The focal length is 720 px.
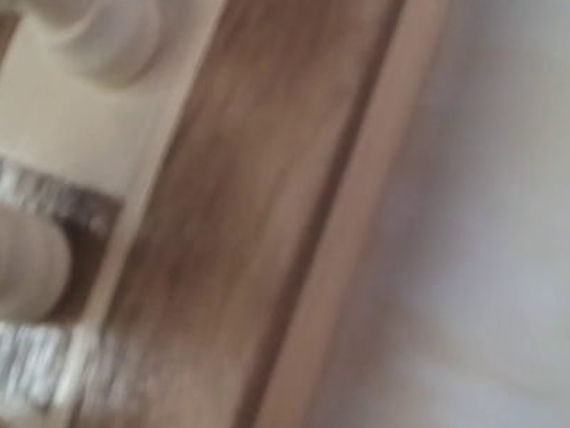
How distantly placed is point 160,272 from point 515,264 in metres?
0.048

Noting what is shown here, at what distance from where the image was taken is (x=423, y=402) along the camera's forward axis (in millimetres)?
97

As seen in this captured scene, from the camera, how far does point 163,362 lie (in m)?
0.088

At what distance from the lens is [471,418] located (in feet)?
0.311

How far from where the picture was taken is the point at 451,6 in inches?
4.21

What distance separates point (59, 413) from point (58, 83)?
1.84 inches

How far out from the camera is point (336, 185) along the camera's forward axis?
8.6cm

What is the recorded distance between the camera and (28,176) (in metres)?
0.100

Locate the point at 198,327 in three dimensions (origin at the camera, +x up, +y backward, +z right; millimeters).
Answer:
(-14, -87, -11)

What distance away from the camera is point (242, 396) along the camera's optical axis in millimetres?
84

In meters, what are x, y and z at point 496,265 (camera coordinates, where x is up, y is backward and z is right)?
(-0.007, -0.097, 0.029)

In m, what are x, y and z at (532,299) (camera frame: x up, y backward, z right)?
(-0.012, -0.095, 0.034)

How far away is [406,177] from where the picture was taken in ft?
0.342

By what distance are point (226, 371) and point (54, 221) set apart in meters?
0.033

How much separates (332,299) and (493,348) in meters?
0.024

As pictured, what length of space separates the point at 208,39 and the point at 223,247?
1.11 inches

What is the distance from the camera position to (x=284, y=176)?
87 millimetres
